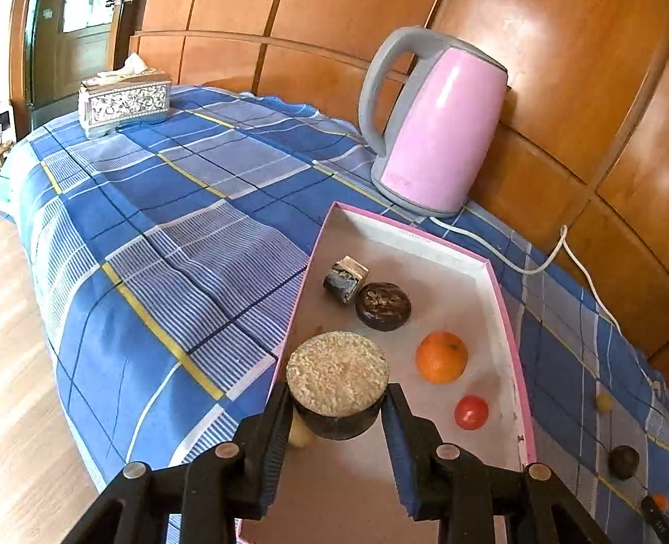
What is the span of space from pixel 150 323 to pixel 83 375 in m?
0.088

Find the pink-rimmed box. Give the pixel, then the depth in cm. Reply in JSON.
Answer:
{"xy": [496, 301], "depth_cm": 27.9}

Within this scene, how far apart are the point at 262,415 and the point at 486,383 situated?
21.7 cm

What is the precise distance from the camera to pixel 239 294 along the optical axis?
23.3cm

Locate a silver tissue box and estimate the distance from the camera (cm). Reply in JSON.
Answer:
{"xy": [124, 101], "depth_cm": 38.5}

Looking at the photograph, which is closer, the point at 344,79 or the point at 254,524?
the point at 254,524

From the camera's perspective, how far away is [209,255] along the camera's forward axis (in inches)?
10.04

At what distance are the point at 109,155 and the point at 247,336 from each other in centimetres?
37.8

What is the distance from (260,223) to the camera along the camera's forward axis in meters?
0.308

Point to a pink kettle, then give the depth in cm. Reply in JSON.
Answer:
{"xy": [440, 131], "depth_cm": 34.2}

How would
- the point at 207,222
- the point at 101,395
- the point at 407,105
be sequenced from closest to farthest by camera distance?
the point at 101,395 < the point at 207,222 < the point at 407,105

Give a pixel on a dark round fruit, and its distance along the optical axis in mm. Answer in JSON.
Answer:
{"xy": [383, 305], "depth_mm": 234}

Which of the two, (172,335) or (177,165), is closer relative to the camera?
(172,335)

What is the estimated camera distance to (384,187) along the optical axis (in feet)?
1.358

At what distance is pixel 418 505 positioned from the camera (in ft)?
0.182

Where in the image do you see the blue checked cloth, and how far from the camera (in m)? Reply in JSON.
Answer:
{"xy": [175, 218], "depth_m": 0.282}

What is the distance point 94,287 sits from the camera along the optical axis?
0.202 m

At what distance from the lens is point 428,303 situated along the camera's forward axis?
28.2cm

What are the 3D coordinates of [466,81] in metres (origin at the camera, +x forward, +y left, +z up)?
(0.298, -0.153, 0.229)

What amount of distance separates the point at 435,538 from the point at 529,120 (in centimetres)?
57.9

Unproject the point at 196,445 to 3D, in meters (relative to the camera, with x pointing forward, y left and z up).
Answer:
(0.151, 0.083, -0.100)

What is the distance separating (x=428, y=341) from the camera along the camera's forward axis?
0.212m

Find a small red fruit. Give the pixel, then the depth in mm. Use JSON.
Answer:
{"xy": [471, 412], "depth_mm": 185}
